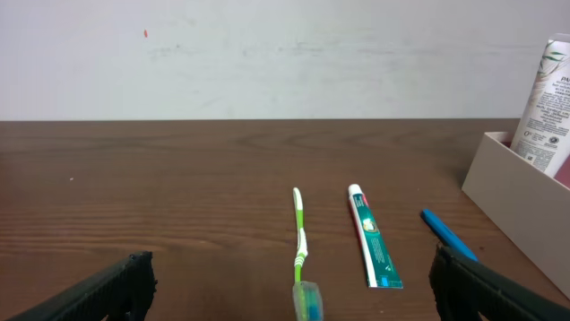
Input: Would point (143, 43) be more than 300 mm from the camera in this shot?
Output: yes
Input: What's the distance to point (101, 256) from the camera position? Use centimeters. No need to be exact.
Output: about 30 cm
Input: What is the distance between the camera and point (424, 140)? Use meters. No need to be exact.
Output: about 0.55 m
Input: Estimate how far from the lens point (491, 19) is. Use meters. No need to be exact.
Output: about 0.54 m
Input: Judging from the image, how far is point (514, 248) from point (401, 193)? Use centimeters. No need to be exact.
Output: about 14 cm
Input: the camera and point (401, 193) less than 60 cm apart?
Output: yes
